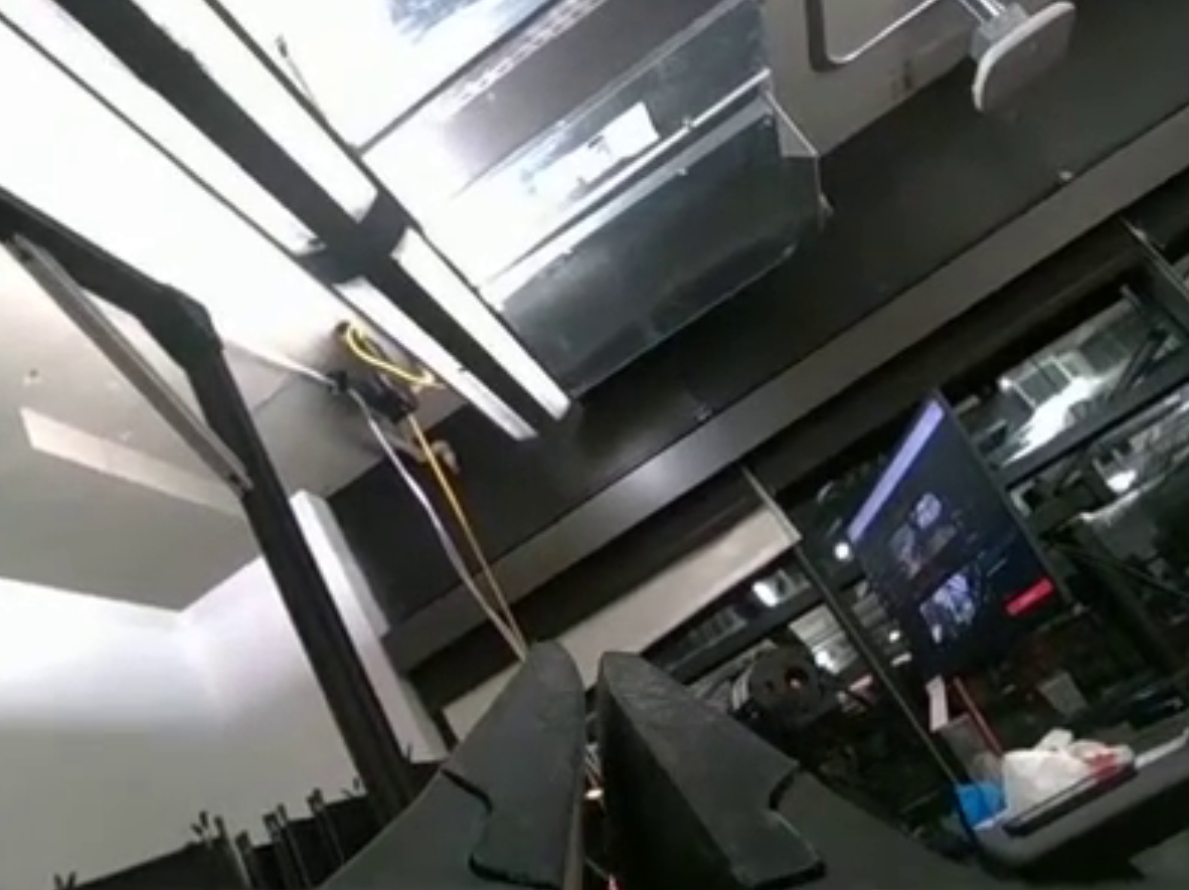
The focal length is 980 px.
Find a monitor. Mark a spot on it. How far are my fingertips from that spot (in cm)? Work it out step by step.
Where the fingertips would meet: at (604, 685), depth: about 10.9 cm
Monitor: at (949, 556), depth: about 139.0 cm
Ahead = object depth - fingertip depth = 139.0 - 10.9 = 128.1 cm
Right of the fingertips: about 61.4 cm
Down from the fingertips: about 3.6 cm
Distance = sqrt(ahead^2 + right^2 + down^2) = sqrt(128.1^2 + 61.4^2 + 3.6^2) = 142.1 cm
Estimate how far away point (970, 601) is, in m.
1.37
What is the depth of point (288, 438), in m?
3.63
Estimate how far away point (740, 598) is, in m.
3.63
